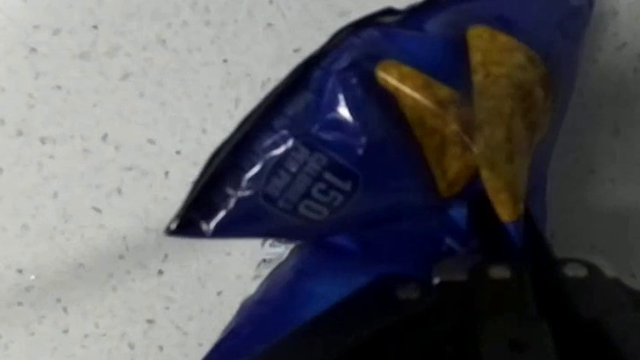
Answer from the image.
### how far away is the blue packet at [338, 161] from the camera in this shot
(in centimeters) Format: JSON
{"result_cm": 14.4}

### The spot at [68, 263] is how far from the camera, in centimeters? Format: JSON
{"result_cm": 24.5}

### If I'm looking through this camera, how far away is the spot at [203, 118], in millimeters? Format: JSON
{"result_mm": 221}

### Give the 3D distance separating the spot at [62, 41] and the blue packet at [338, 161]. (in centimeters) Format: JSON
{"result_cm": 12.3}

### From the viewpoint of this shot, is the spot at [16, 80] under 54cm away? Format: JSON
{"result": true}

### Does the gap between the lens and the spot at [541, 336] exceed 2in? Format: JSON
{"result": true}

